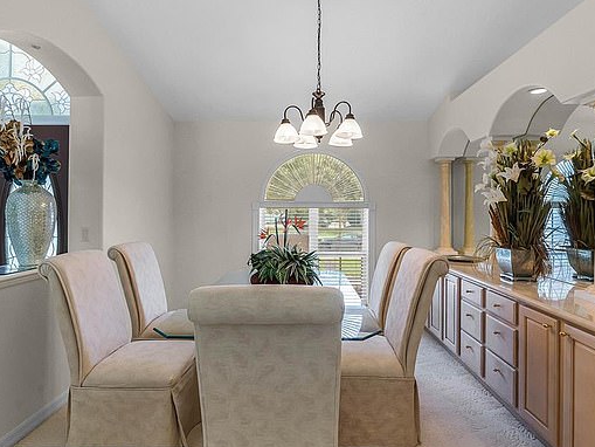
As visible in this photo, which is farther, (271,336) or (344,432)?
(344,432)

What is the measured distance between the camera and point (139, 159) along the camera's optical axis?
171 inches

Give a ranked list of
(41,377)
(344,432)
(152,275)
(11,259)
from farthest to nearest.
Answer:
(11,259) → (152,275) → (41,377) → (344,432)

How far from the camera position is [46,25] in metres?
2.88

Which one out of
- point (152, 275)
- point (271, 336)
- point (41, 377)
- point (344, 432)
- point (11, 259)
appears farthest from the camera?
point (11, 259)

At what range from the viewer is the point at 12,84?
473 cm

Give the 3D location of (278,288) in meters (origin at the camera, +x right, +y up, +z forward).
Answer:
(-0.07, -0.26, 1.83)

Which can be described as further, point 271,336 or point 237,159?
point 237,159

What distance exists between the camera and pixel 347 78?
4.48 metres

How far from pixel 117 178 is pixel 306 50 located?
6.41 ft

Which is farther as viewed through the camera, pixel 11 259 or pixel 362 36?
pixel 11 259

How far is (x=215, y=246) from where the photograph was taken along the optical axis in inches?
213

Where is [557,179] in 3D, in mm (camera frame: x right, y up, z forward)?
(1766, 299, 3081)

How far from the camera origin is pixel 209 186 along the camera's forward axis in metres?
5.41

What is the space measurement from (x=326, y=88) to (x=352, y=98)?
358 millimetres

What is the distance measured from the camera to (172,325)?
2922mm

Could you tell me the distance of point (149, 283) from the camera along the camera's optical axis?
11.0 ft

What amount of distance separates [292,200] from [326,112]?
1082 mm

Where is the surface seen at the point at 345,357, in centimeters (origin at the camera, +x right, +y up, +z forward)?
(26, -73, 251)

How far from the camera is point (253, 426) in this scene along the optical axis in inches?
80.2

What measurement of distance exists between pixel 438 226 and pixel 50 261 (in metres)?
4.17

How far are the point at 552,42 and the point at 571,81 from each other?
0.36 m

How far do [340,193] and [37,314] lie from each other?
343cm
